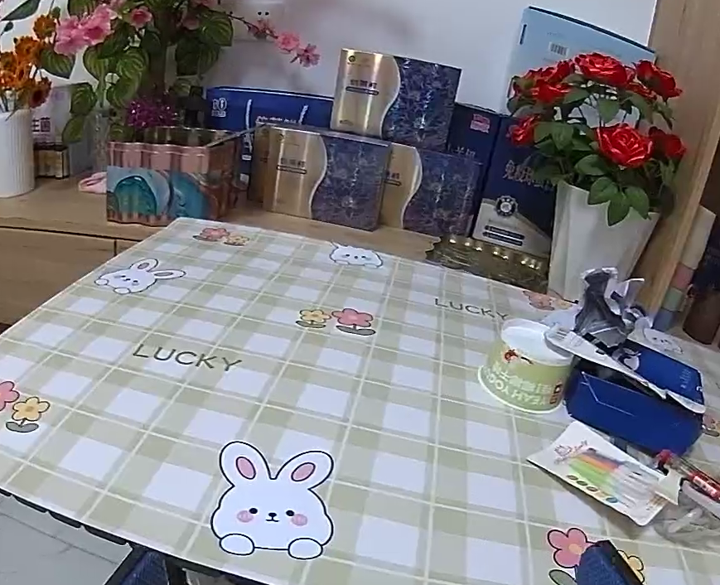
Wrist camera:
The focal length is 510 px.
### camera distance: pixel (x=322, y=480) less than pixel (x=55, y=98)?
yes

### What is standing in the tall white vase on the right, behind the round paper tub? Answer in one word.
Flowers

### Is pixel (x=553, y=472) more distant from the camera than 20 cm?
yes

### What depth does the camera see the folding table near (x=240, y=381) at, in centimeters?
39.3 cm

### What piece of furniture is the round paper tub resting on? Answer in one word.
Table

### Any idea how far pixel (x=291, y=50) is from the folding table near (x=240, y=381), in centimeters?
75.2 cm

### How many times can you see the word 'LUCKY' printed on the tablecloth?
The word 'LUCKY' can be seen twice.

